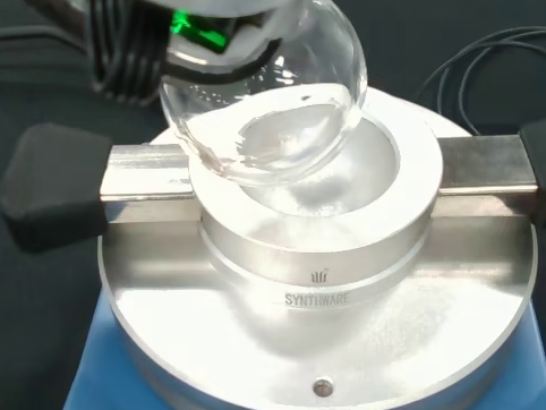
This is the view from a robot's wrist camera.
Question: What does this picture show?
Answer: A clear, round glass vessel is held over the hollow of a silver metal block with two black-ended handles, which sits on a blue base.

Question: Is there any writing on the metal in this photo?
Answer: Yes, there is.

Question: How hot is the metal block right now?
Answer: The photo can't show that.

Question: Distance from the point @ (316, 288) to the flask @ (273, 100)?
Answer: 0.062 m

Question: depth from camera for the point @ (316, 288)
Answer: 0.200 m

